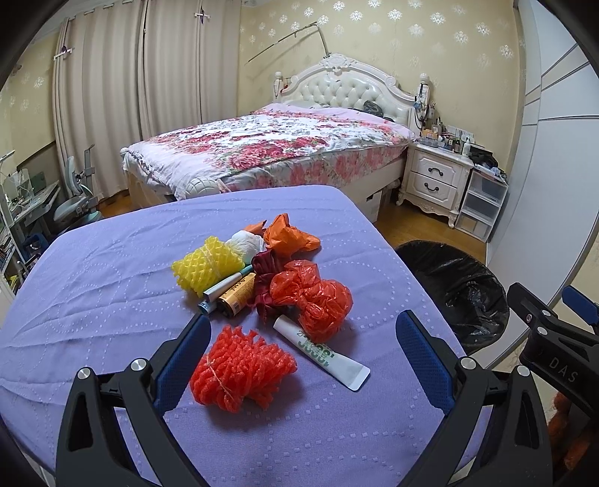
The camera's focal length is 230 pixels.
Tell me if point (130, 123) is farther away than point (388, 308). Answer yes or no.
Yes.

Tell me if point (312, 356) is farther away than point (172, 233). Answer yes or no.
No.

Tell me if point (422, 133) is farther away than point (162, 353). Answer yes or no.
Yes.

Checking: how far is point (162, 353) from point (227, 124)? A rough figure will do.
178 cm.

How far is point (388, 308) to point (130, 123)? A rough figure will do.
289 cm.

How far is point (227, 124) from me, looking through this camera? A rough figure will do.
146 cm.

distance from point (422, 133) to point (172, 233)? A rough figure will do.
206 cm.

